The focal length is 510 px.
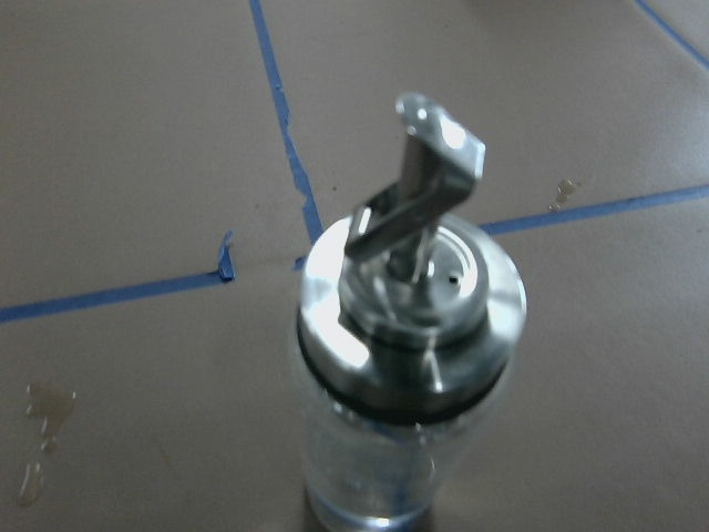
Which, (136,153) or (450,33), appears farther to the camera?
(450,33)

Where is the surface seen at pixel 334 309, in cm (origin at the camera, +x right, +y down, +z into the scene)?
(-0.5, 1.1, 12.6)

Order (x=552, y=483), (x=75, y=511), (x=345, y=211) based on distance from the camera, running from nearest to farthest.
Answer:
(x=75, y=511)
(x=552, y=483)
(x=345, y=211)

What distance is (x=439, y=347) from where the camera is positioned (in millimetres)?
122

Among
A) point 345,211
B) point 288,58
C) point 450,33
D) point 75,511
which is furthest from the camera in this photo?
point 450,33

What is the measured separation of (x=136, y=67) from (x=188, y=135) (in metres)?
0.099

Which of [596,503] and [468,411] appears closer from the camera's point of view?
[468,411]

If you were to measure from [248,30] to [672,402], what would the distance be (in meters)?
0.436

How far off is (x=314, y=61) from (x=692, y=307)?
1.122ft

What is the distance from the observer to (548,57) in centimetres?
46.9

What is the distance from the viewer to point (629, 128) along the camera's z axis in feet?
1.371

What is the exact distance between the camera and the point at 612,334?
30.4 cm

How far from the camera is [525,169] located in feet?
1.251

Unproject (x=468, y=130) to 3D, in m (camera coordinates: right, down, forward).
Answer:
(0.088, -0.105, 0.403)

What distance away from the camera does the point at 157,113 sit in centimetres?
39.1

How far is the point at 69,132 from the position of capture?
0.373 metres

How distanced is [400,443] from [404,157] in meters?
0.071

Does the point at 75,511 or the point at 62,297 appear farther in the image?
the point at 62,297

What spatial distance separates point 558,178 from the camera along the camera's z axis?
378 mm

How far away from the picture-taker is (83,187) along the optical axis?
344 mm

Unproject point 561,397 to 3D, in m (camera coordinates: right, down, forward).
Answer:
(0.112, 0.072, 0.279)

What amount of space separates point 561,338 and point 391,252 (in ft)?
0.701

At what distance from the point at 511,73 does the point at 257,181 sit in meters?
0.250
